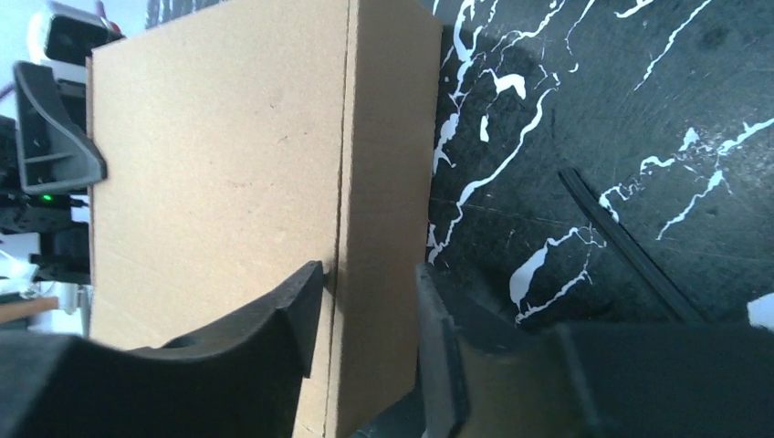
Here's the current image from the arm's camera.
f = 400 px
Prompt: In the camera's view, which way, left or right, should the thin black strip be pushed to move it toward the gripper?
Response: left

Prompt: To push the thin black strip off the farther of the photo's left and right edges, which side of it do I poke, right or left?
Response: right

